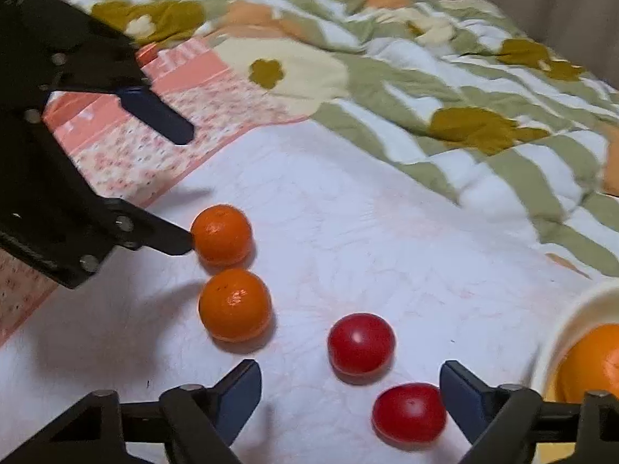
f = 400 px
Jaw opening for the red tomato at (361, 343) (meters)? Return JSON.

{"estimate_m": 0.032}

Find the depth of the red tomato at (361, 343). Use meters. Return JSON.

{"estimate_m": 0.186}

